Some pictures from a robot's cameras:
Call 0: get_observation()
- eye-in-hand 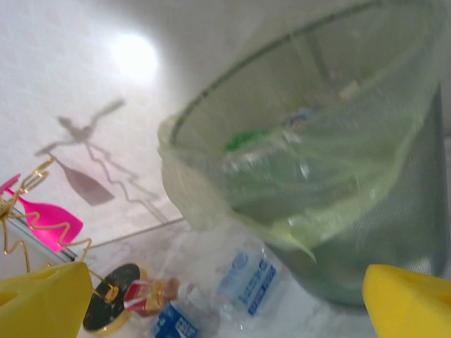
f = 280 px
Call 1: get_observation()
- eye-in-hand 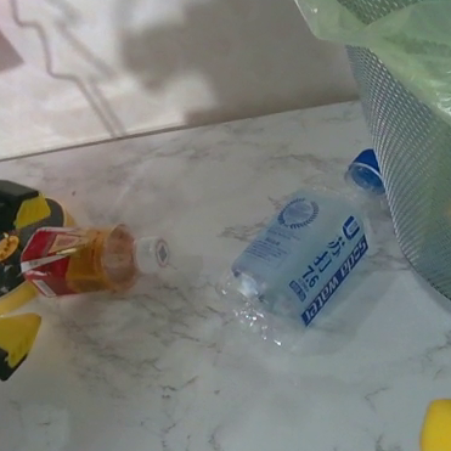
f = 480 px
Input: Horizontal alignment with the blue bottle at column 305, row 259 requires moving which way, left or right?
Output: right
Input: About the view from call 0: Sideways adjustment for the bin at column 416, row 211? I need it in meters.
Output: right by 0.163 m
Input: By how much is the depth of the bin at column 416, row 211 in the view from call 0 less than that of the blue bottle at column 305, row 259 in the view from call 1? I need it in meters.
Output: 0.065 m
